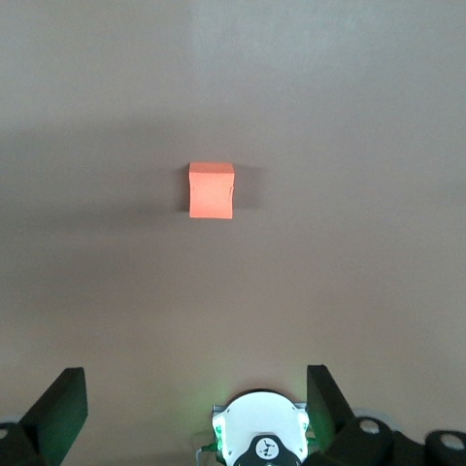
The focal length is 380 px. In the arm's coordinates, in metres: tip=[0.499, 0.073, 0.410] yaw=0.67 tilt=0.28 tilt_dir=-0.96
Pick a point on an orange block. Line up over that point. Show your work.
Orange block: pixel (212, 180)
Going straight down, the gripper lands at: (215, 175)
Offset right in the picture ≈ -0.004 m
Offset up in the picture ≈ -0.005 m
Picture right, in the arm's axes = (cos(yaw), sin(yaw)) = (cos(0.67), sin(0.67)) = (0.784, 0.621)
Picture up, in the arm's axes = (-sin(yaw), cos(yaw)) = (-0.621, 0.784)
Move = offset right × picture right + offset up × picture up = -0.004 × (0.784, 0.621) + (-0.005) × (-0.621, 0.784) = (0.000, -0.006) m
Goal = tip + move = (0.499, 0.073) + (0.000, -0.006) = (0.499, 0.067) m
Distance to move = √(0.000² + (-0.006)²) = 0.006 m
Lined up to begin with (within 0.02 m)? 0.006 < 0.02, so yes
